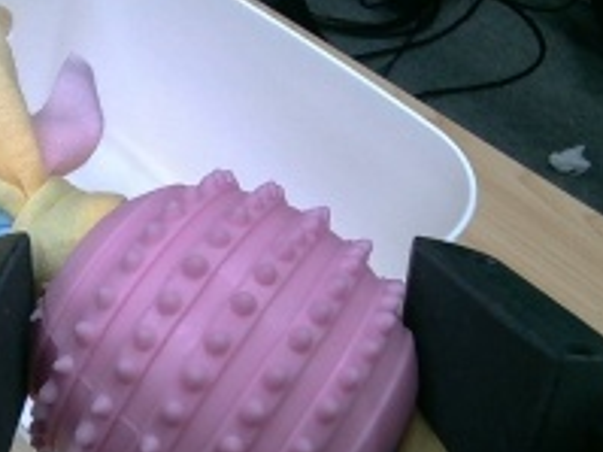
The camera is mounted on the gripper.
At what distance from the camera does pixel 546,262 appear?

Around 42.9 centimetres

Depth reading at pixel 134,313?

Around 8.2 centimetres

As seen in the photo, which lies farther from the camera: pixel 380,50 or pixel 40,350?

Pixel 380,50

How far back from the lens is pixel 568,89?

Around 161.8 centimetres

